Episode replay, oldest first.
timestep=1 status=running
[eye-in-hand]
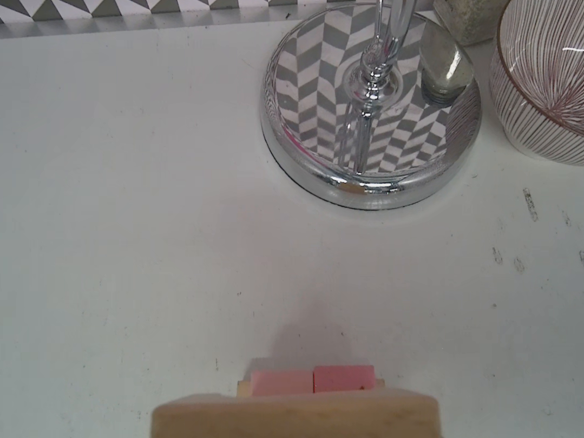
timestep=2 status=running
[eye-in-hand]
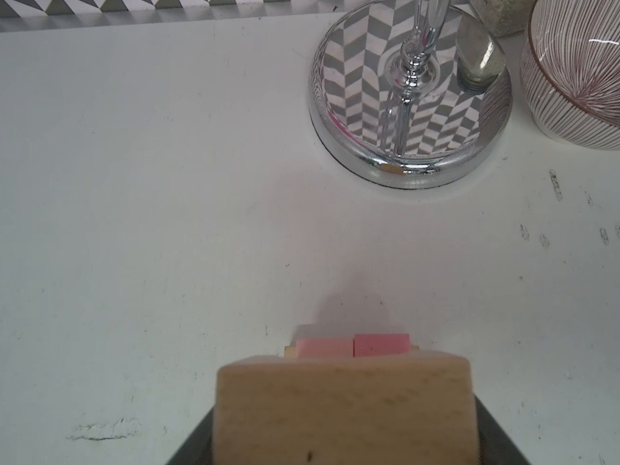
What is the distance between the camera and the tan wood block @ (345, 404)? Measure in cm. 7.1 centimetres
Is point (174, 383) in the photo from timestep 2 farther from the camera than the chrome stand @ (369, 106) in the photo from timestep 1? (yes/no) No
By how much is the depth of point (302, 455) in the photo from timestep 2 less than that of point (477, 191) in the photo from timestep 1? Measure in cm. 16.7 centimetres
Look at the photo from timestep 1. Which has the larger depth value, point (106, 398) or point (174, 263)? Point (174, 263)
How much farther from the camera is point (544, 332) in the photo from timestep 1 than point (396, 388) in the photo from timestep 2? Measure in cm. 12.7 centimetres
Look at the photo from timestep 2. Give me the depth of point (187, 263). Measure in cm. 21.9 centimetres
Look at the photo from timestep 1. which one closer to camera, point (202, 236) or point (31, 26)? Point (202, 236)
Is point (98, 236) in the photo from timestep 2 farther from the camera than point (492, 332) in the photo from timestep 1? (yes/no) Yes
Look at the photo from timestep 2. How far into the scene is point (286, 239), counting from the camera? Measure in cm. 21.6 centimetres
